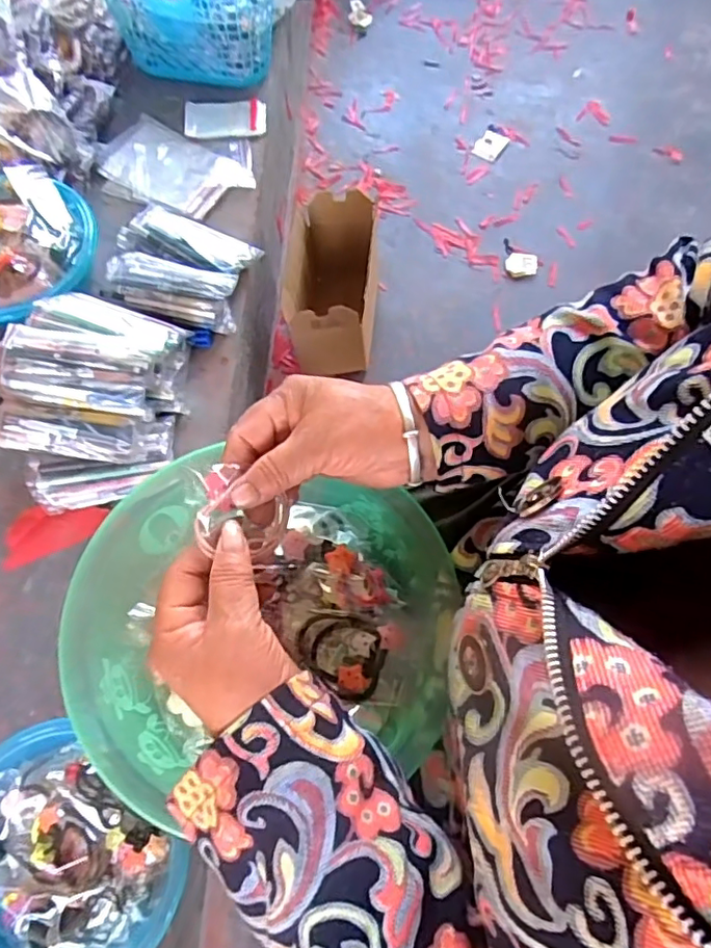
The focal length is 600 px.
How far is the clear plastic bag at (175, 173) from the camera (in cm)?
89.7
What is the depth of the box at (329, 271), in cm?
93.2
